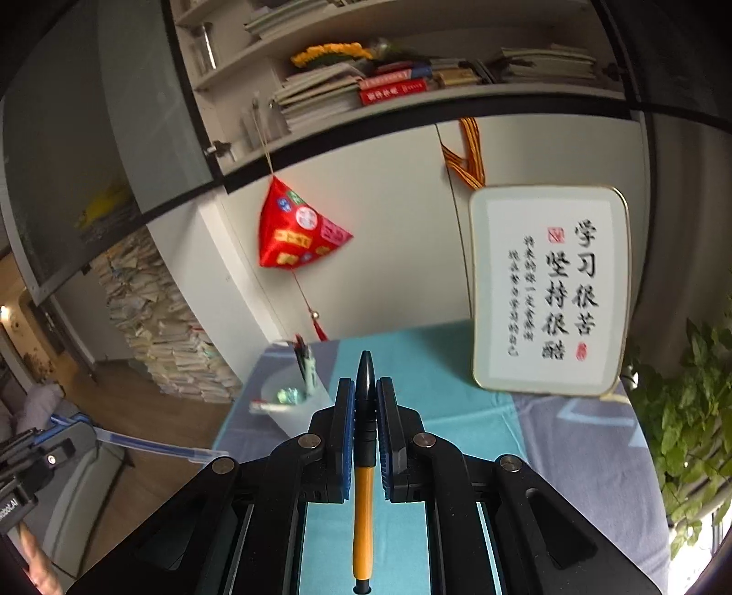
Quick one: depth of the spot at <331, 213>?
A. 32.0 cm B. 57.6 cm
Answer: B
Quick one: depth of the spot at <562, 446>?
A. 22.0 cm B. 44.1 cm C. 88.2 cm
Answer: A
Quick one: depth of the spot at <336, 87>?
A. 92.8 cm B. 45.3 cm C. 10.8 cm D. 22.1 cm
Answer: B
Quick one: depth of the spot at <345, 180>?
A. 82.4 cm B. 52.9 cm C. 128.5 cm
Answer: B
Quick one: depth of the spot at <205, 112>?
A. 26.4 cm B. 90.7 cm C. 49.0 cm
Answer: C
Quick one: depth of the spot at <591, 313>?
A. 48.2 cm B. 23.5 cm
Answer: B
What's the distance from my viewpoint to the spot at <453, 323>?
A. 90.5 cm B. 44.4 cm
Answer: B
